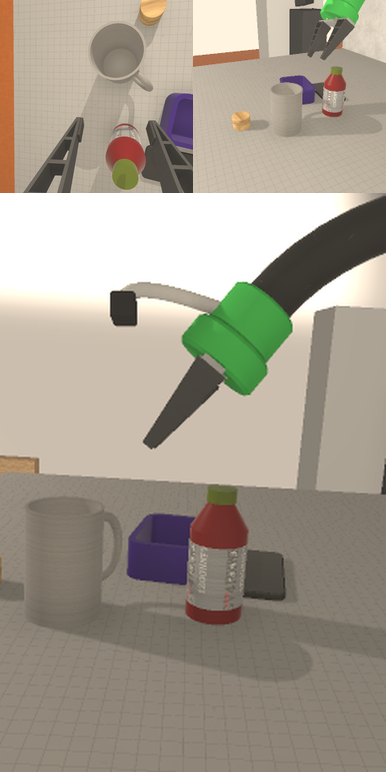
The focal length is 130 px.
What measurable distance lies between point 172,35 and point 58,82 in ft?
0.838

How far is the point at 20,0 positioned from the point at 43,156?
0.370 metres

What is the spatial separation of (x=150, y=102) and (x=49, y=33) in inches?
10.51

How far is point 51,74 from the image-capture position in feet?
1.001

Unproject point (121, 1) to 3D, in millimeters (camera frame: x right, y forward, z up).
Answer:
(50, 263, 193)

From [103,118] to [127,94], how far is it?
73 millimetres

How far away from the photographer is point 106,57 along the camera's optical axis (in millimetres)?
272

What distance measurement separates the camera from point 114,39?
0.216 meters

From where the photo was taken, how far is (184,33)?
0.241 metres

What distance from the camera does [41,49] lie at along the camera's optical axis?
1.008 ft

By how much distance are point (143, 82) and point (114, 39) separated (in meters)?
0.091

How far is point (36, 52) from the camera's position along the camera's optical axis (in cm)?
31.1

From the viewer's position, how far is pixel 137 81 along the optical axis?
23.6 centimetres

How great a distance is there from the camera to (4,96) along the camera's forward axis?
4.784 ft

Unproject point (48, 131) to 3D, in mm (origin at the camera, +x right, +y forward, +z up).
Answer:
(-111, 315, -82)

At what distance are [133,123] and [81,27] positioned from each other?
232 mm

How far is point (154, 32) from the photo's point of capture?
0.252 meters

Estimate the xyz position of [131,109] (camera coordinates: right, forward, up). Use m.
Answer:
(0.074, 0.270, -0.027)
